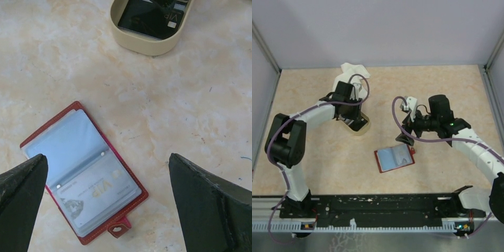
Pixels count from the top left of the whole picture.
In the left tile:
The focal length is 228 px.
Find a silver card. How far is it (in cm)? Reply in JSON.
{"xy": [101, 195], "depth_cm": 28.0}
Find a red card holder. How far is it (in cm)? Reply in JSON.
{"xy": [83, 168], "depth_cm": 29.1}
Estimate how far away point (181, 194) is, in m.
0.124
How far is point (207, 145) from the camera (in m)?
0.295
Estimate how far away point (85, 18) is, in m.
0.352
